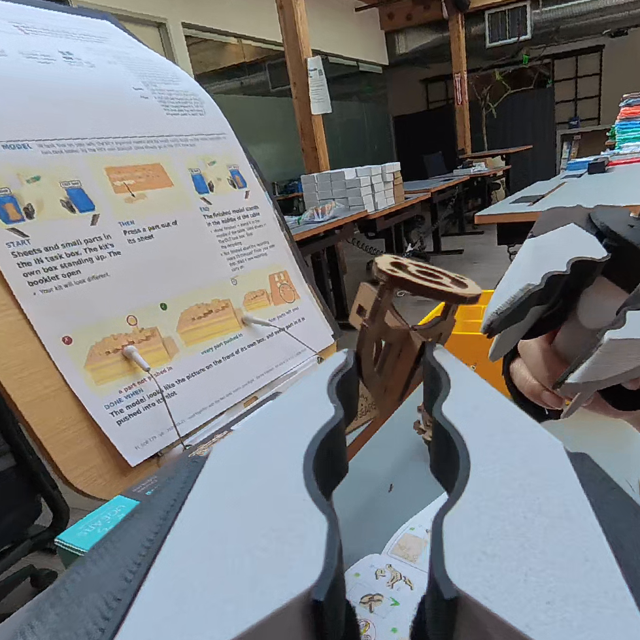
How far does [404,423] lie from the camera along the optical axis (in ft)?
2.248

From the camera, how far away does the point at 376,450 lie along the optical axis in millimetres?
638

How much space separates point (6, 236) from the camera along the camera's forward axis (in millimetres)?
404

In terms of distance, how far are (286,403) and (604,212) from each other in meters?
0.224

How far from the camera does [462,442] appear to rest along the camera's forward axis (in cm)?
9.2

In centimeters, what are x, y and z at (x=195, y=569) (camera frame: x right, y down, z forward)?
(-1.7, 3.6, 7.2)

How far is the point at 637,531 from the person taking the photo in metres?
0.069

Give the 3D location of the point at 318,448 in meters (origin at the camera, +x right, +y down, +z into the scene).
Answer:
(0.000, 0.025, 0.096)

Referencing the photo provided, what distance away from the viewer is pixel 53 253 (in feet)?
1.386

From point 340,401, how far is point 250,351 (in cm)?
41.2

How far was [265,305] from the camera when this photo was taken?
1.843 feet

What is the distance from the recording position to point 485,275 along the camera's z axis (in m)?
4.360

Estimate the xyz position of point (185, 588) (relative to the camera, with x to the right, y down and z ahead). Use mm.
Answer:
(-18, 37, 70)

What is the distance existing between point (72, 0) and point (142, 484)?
5287 millimetres

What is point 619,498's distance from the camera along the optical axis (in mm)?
75
